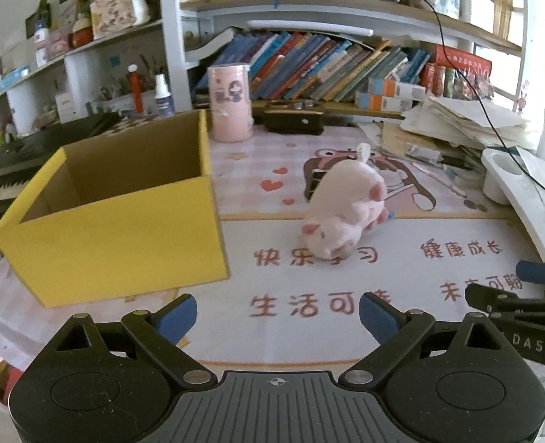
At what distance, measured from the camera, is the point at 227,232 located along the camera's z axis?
33.7 cm

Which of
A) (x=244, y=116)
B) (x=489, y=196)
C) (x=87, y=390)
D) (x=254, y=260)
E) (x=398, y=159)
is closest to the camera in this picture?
(x=87, y=390)

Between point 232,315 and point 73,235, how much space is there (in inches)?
6.47

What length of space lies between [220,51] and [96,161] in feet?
1.524

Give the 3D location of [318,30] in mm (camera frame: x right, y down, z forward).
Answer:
(110, -478, 560)

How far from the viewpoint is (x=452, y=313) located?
0.226 metres

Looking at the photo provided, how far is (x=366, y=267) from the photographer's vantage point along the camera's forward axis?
0.284 m

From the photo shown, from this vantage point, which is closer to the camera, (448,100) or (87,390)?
(87,390)

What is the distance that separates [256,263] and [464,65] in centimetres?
81.0

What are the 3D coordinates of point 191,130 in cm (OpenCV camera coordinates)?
(-11.9, -13.4, 37.6)

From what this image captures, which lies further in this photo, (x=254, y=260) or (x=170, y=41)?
(x=170, y=41)

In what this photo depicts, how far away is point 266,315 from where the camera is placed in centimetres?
24.3

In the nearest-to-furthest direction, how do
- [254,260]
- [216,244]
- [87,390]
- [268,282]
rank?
[87,390] → [216,244] → [268,282] → [254,260]

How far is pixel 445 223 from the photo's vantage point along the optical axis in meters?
0.337

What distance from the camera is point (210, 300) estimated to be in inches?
10.13

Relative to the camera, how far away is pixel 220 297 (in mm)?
261

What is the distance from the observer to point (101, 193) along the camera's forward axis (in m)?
0.392

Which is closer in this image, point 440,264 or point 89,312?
point 89,312

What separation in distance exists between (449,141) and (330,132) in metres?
0.278

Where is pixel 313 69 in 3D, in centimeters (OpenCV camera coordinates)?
(10.4, -39.9, 63.8)

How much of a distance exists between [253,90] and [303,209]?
1.547ft

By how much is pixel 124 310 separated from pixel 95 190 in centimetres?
24.2

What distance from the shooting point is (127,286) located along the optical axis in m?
0.249
